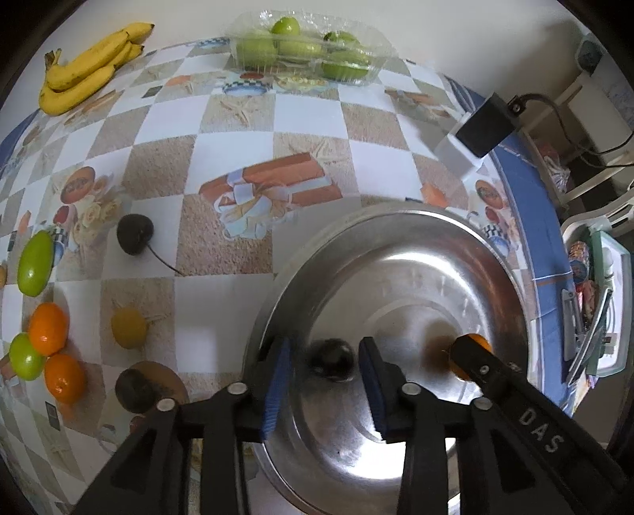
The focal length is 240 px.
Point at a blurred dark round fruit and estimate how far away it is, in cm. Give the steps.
Location: (332, 361)
Endpoints: (331, 338), (331, 381)
Span in pixels = 381 - 338 = 43 px
True span ≈ 2.5 cm
Distance = focal length · true span / span in pixels = 240 · 2.5 / 43 = 14.0 cm
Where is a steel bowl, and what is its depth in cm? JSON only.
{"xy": [396, 222], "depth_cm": 15.3}
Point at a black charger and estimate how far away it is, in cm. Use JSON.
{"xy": [484, 125], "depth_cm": 16.0}
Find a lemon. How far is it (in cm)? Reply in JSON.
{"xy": [129, 328], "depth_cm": 10.9}
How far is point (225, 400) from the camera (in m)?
0.071
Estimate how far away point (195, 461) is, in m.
0.111
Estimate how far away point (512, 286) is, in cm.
16.5
